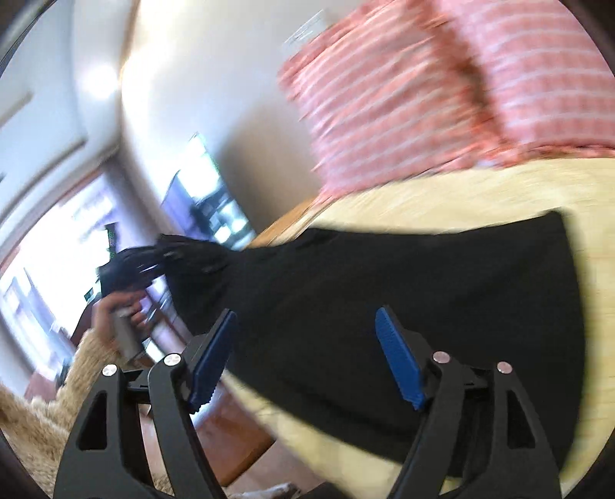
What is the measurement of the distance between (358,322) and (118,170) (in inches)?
157.20

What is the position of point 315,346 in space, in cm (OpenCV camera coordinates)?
(0.7, 8.5, 19.9)

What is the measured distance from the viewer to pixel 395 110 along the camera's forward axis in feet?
1.272

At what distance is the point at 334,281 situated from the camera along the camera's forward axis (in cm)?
26.5

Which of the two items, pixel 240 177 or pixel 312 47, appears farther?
pixel 240 177

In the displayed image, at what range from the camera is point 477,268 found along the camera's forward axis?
16.3 cm

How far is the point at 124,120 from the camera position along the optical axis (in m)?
2.089

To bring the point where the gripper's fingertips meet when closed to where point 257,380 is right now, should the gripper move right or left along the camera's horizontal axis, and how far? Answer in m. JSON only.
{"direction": "left", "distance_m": 0.048}

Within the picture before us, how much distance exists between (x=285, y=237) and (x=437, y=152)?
1.265ft

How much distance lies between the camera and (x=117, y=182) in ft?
8.650

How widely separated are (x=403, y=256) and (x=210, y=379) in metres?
0.218

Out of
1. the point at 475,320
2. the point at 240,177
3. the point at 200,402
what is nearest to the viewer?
the point at 200,402

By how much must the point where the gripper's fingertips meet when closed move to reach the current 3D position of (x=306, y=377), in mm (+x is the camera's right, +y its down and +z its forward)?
(-1, 65, 42)

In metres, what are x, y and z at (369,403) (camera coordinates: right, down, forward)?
(0.039, 0.098, 0.125)

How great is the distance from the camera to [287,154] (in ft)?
2.737

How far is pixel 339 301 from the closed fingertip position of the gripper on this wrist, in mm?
111

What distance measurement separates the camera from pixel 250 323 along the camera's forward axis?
28.0cm

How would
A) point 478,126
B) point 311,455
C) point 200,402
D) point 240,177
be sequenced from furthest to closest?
point 240,177 > point 478,126 > point 311,455 > point 200,402

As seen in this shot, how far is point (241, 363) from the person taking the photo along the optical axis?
227mm

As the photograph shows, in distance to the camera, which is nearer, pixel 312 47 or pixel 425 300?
pixel 425 300

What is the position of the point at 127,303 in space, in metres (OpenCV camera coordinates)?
(-0.246, 0.072, 0.250)

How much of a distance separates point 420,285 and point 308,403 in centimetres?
13.4

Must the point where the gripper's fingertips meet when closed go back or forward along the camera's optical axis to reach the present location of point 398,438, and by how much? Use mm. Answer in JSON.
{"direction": "back", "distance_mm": 36}

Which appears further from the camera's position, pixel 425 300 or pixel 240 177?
pixel 240 177

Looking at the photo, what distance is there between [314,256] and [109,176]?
3934mm

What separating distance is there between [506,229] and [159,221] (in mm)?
3630

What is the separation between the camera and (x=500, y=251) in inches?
6.15
